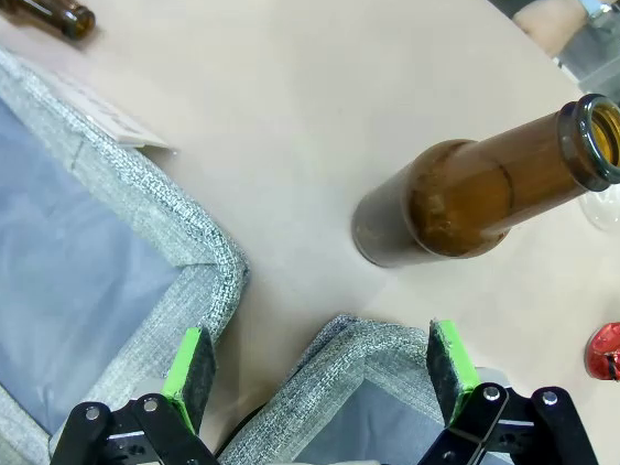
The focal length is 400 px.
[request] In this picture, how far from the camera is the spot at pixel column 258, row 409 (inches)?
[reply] 9.6 inches
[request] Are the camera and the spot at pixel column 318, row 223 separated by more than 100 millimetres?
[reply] yes
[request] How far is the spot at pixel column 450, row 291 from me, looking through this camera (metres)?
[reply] 0.272 metres
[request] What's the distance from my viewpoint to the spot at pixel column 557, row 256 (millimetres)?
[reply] 289 millimetres
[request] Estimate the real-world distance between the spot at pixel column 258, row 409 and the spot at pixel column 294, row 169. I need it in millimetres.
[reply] 162 millimetres
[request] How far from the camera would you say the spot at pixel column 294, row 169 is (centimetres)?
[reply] 26.6 centimetres
